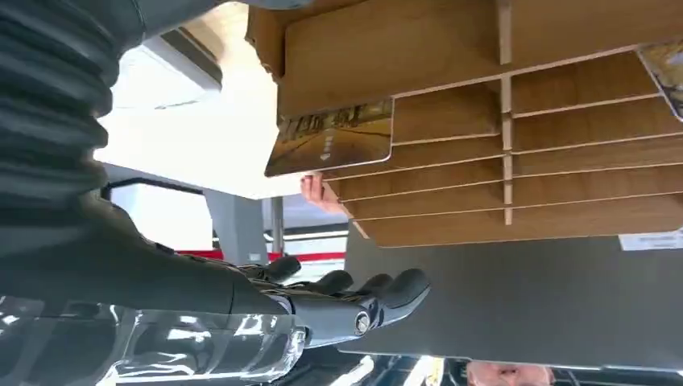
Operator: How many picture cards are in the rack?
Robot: Two picture cards can be seen in the rack.
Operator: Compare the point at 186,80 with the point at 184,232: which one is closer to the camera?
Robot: The point at 186,80.
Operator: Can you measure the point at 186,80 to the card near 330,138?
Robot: 5.1in.
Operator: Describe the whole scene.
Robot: A brown rack with rows of slots fills the upper right, with printed cards in it and a dark grey panel beneath. A black robotic hand and a ribbed black part come in from the left, along with something clear and shiny. Someone's fingers are at the edge of the rack, part of a face shows at the bottom, and the background is bright with a red stripe.
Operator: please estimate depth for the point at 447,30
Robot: 5.7in.
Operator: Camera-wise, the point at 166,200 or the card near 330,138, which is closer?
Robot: The card near 330,138.
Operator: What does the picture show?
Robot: A black robotic hand is held near a brown slatted rack that has picture cards in it.
